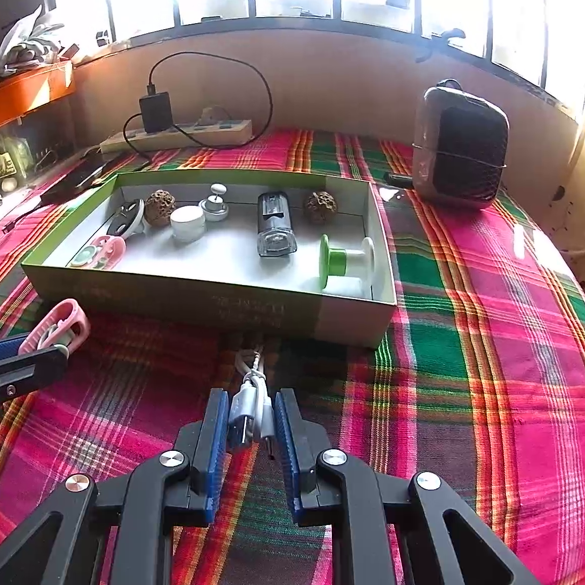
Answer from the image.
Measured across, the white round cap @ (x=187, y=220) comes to 1 in.
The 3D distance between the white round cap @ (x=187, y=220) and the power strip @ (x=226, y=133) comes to 10 in.
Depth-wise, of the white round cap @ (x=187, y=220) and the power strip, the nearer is the white round cap.
